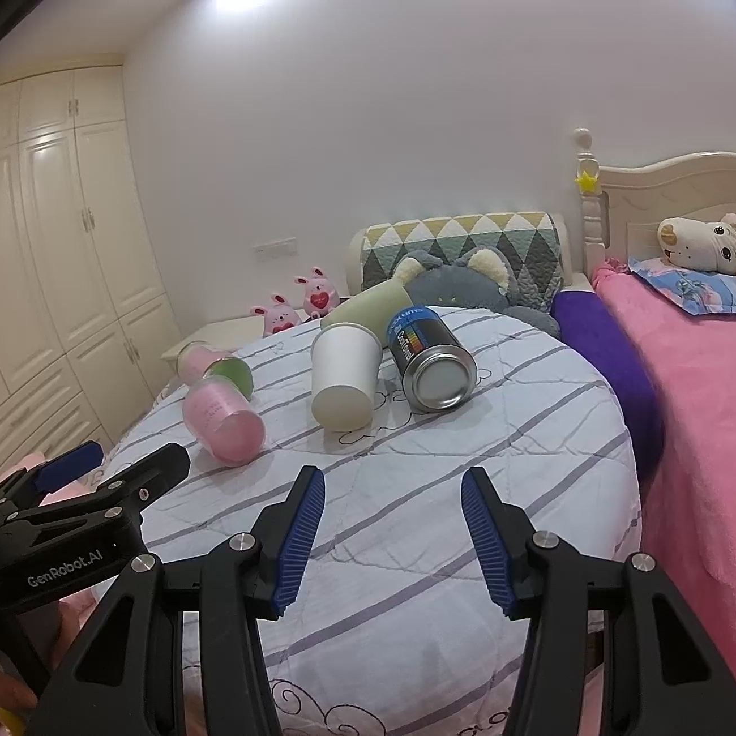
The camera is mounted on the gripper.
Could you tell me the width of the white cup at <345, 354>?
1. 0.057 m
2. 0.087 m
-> 1. 0.057 m
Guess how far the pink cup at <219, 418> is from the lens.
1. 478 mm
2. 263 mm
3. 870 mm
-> 2. 263 mm
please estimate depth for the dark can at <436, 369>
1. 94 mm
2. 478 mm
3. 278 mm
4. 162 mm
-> 3. 278 mm
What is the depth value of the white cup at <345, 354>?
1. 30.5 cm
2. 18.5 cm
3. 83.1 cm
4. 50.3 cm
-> 1. 30.5 cm
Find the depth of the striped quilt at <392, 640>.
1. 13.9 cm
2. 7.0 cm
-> 1. 13.9 cm
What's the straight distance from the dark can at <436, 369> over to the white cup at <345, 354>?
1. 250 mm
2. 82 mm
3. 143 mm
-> 2. 82 mm
